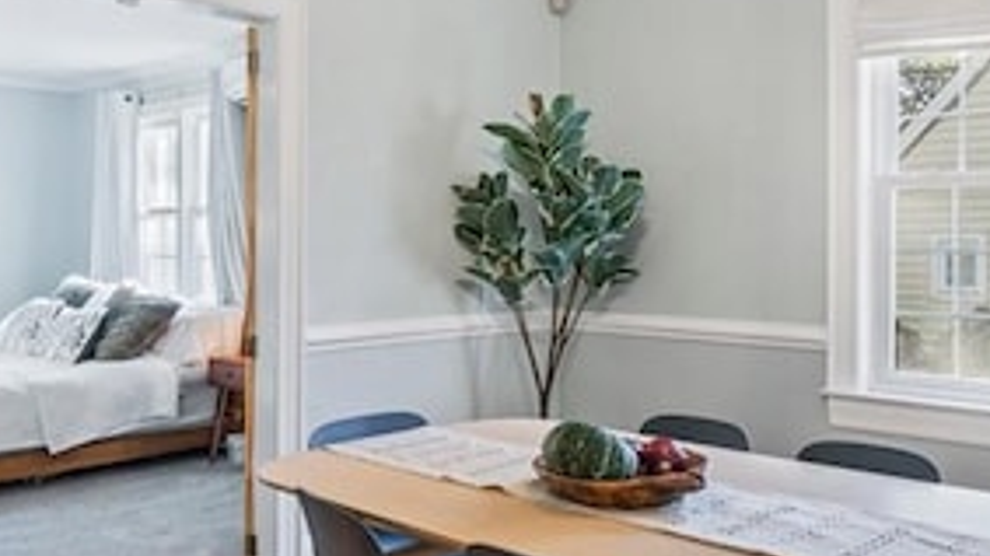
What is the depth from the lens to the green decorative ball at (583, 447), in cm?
206.2
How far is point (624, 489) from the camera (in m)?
2.006
